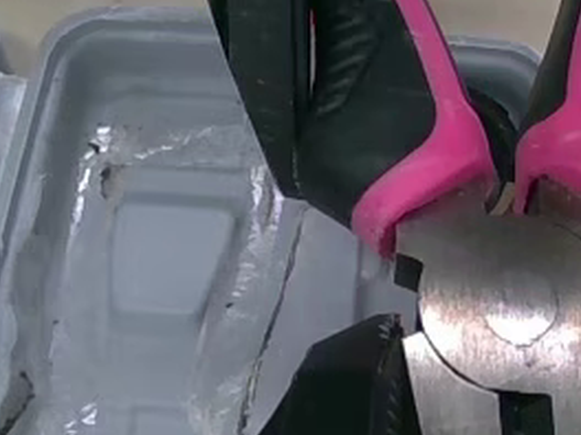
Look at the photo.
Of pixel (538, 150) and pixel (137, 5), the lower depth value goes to pixel (538, 150).
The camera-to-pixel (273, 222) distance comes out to 20 centimetres.
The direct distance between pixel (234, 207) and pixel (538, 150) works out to 11 centimetres.
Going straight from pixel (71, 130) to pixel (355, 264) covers 7 centimetres.
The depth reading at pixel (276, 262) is 20 centimetres.
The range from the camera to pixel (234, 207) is 20 centimetres.
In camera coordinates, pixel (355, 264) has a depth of 19 centimetres.
